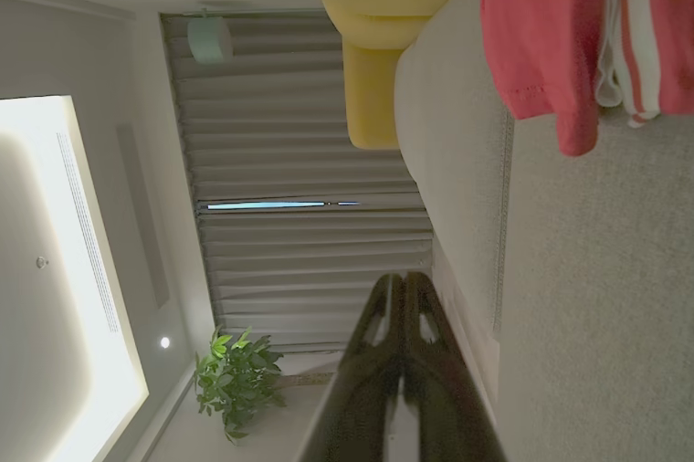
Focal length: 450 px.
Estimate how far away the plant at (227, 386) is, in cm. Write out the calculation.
Physical size ≈ 71.5 cm
Edges: (199, 409), (274, 351)
Apparent size = √((274 - 199)² + (409 - 351)²) = 95 px
Depth = focal length × physical size / apparent size = 450 × 71.5 / 95 = 338.7 cm
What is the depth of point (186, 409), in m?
3.629
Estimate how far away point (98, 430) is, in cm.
296.7
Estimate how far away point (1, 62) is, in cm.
216.3
